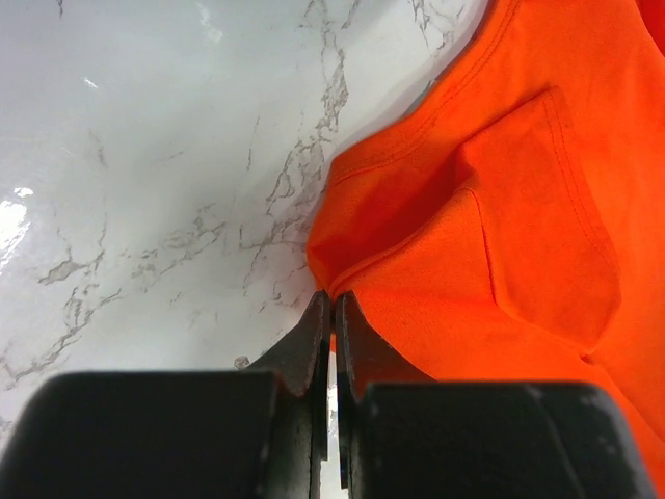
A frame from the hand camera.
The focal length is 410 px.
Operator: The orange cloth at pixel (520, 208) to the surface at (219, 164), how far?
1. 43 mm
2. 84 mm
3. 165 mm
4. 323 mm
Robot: 3
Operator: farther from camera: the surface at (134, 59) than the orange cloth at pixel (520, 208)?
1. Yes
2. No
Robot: 2
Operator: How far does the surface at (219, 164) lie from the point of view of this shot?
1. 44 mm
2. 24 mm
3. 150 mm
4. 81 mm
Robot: 3
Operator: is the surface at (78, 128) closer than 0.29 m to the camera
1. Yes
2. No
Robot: 1
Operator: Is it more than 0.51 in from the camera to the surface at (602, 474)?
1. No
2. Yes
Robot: 2
